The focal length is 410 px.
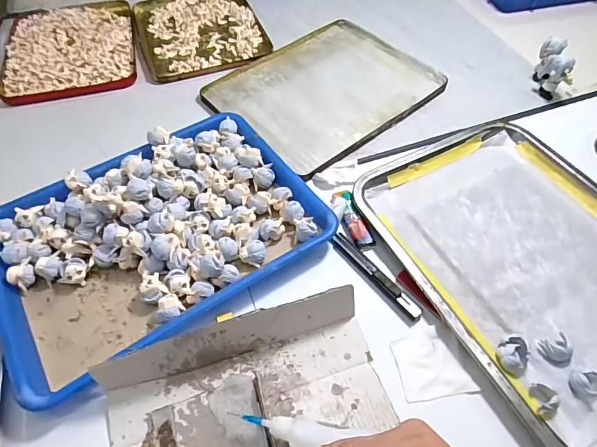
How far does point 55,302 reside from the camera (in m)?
0.412

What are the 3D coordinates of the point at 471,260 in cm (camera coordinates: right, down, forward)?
(18.1, 3.9, 43.0)

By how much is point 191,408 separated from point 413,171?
1.151 feet

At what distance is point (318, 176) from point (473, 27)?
0.410m

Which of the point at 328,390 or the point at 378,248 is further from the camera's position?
the point at 378,248

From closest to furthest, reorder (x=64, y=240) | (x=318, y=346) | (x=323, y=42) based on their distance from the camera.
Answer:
(x=318, y=346)
(x=64, y=240)
(x=323, y=42)

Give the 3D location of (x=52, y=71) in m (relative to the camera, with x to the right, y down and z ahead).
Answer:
(-0.363, -0.225, 0.606)

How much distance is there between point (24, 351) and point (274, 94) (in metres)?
0.434

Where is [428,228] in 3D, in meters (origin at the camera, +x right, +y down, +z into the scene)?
(0.144, 0.005, 0.455)

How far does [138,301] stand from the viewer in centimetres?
40.6

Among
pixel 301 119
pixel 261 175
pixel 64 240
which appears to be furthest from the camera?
pixel 301 119

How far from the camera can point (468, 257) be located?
431 millimetres

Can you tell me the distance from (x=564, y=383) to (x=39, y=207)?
0.544 metres

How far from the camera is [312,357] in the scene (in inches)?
14.80

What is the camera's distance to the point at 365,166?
504 millimetres

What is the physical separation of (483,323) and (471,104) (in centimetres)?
32.1

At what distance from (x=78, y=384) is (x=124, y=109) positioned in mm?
392

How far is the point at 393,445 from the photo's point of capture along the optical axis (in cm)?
19.6

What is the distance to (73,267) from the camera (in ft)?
1.323

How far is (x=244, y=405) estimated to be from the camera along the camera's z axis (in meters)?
0.350

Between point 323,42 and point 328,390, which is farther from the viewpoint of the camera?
point 323,42

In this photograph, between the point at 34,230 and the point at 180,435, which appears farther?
the point at 34,230

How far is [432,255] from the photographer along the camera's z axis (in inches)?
17.24
